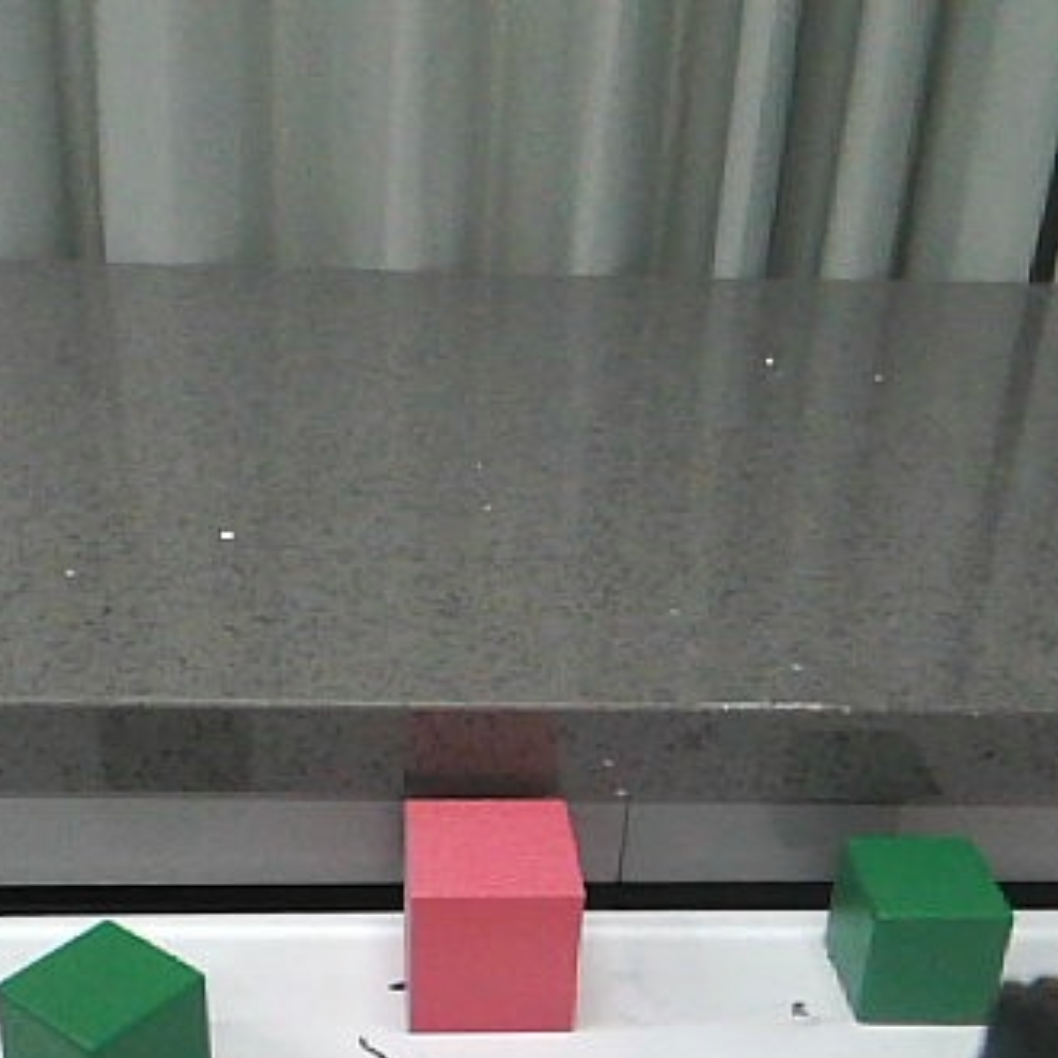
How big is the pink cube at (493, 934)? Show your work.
True size ≈ 8.0 cm
Endpoints: (493, 803), (493, 1030)
Size in the image = 1030 - 803 = 227 px
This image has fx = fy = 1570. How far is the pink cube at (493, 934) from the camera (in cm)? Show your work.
Distance from the camera = focal length · true size / size in the image = 1570 · 8.0 / 227 = 55.3 cm
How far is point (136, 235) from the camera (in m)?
1.114
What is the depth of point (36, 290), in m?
1.035
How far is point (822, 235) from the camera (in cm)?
114.7
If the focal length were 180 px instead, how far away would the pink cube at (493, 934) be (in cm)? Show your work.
Distance from the camera = focal length · true size / size in the image = 180 · 8.0 / 227 = 6.3 cm
